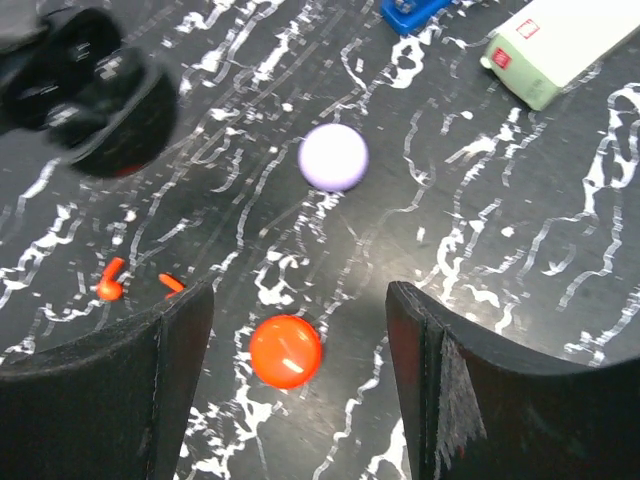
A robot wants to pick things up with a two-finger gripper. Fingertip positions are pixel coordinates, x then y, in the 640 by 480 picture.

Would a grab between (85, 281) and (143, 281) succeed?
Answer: Yes

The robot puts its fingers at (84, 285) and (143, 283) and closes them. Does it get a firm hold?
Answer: Yes

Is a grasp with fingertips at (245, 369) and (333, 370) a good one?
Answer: Yes

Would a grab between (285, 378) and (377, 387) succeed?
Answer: No

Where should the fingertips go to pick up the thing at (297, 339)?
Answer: [[265, 306], [312, 395]]

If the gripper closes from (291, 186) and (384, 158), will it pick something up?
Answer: Yes

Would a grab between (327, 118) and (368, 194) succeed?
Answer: Yes

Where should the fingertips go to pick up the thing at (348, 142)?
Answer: [[290, 177], [380, 147]]

